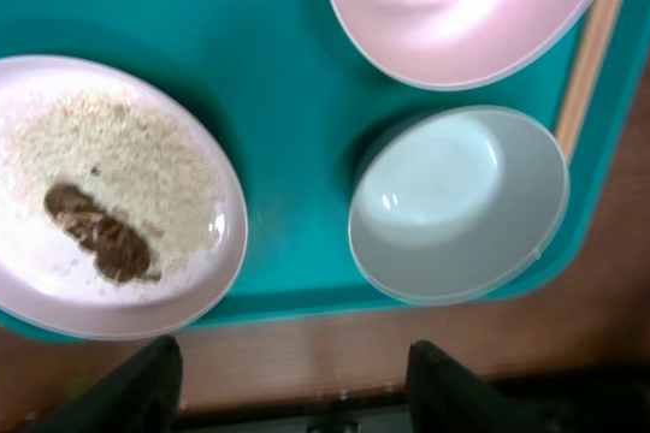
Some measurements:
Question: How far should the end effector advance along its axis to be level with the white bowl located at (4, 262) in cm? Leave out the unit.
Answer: 14.1

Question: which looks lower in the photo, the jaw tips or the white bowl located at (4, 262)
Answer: the jaw tips

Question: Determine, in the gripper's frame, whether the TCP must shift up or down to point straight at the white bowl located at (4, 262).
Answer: down

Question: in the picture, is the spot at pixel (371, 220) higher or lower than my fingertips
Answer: higher

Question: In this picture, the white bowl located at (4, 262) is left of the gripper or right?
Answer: left

